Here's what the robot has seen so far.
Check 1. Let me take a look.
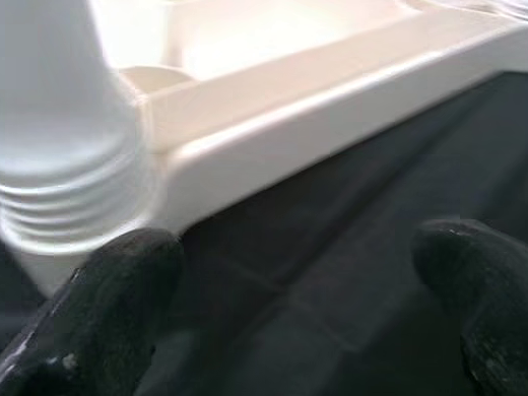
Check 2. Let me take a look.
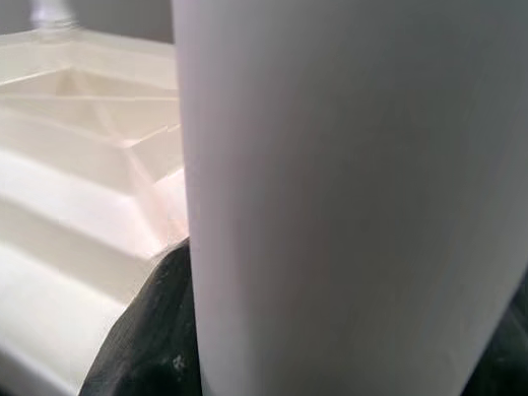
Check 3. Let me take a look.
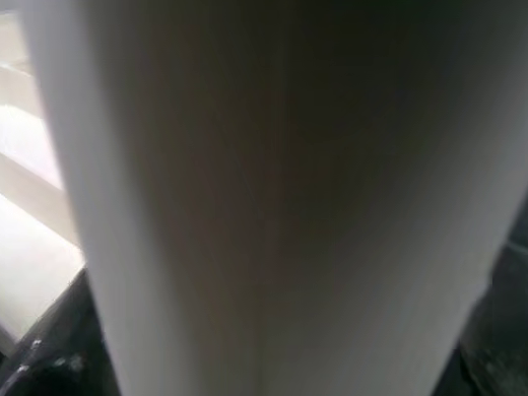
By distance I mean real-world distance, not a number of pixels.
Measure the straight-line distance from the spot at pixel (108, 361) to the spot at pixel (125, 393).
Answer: 6 millimeters
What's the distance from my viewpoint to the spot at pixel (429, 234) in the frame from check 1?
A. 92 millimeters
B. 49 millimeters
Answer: A
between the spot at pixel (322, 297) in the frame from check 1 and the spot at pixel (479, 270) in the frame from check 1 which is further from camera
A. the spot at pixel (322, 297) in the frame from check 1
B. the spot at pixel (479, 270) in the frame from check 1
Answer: A
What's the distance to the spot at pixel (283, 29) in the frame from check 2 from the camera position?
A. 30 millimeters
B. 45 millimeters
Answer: B
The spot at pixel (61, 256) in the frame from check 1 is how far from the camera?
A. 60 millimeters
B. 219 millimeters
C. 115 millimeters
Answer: C
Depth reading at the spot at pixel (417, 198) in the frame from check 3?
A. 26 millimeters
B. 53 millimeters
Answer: B
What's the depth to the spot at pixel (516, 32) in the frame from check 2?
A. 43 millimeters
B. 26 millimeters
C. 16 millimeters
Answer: A
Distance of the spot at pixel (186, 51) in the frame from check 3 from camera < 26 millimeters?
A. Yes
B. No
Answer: B
